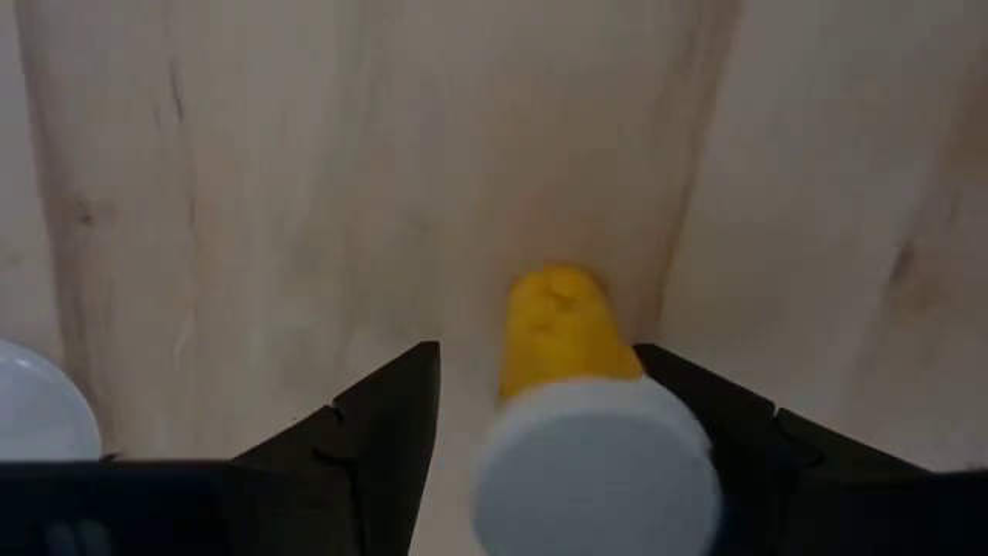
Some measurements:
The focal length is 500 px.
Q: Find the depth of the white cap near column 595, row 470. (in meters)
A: Maybe 0.053 meters.
